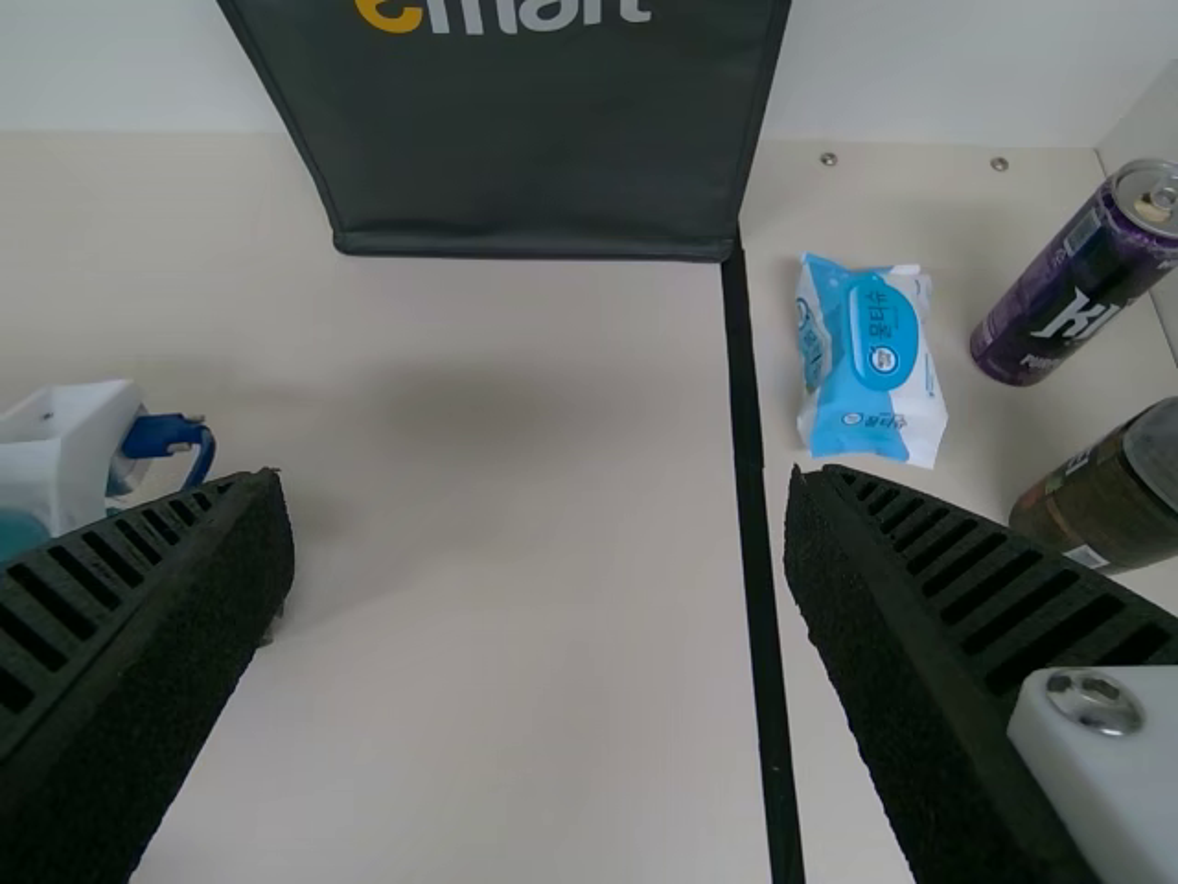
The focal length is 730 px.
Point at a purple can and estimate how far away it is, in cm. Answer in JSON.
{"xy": [1114, 249], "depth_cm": 38.7}
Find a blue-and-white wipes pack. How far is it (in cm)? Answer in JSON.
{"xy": [873, 400], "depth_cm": 44.0}
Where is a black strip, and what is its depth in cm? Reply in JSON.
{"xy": [739, 323], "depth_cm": 52.2}
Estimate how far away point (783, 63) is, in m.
0.541
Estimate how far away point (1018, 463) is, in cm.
47.7
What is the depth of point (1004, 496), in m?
0.467
